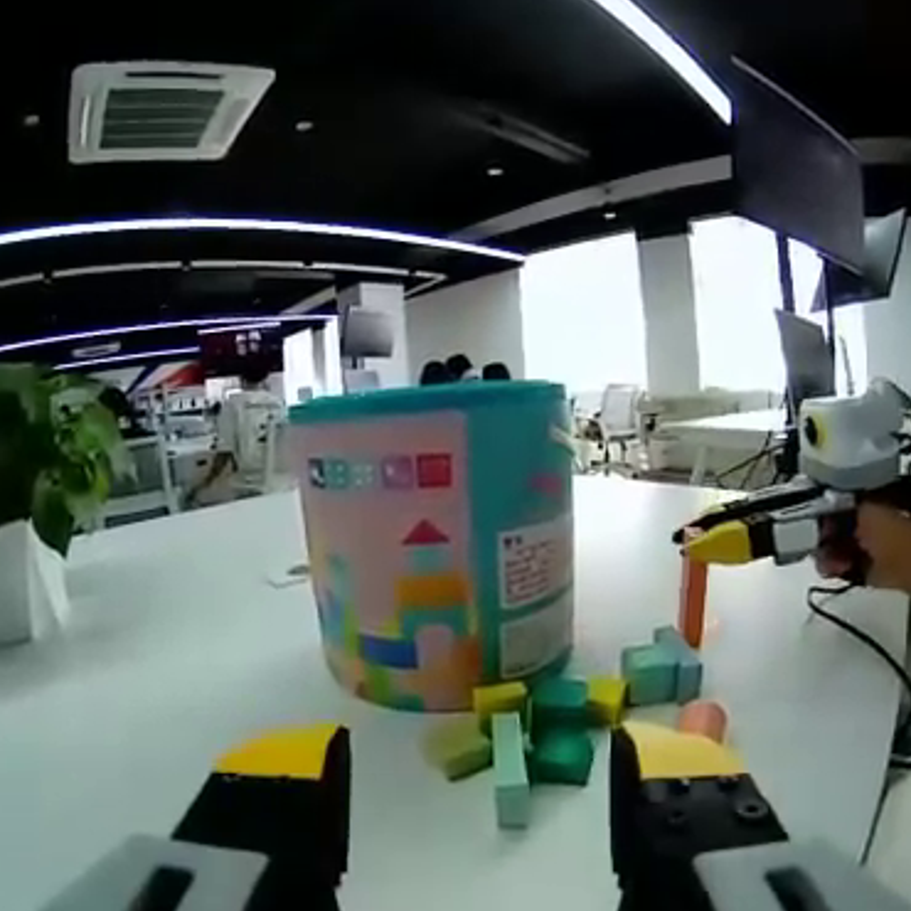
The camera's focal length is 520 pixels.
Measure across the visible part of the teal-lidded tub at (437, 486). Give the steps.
True size ≈ 17.3 cm
Edges: (311, 562), (573, 532)
Size in the image = √((573 − 311)² + (562 − 532)²) = 264 px
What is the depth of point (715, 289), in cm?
433.7
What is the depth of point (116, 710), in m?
0.305
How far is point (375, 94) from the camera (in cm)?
242.2
